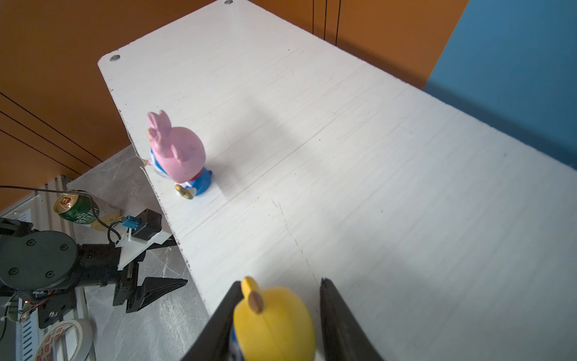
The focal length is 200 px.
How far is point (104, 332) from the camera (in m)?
0.417
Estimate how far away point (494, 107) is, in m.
0.287
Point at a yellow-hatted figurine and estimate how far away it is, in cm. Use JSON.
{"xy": [273, 330], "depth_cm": 6.0}
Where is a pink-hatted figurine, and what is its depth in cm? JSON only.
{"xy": [177, 159], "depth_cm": 10.0}
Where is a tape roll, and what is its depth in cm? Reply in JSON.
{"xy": [83, 327], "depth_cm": 40.8}
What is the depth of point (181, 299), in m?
0.428
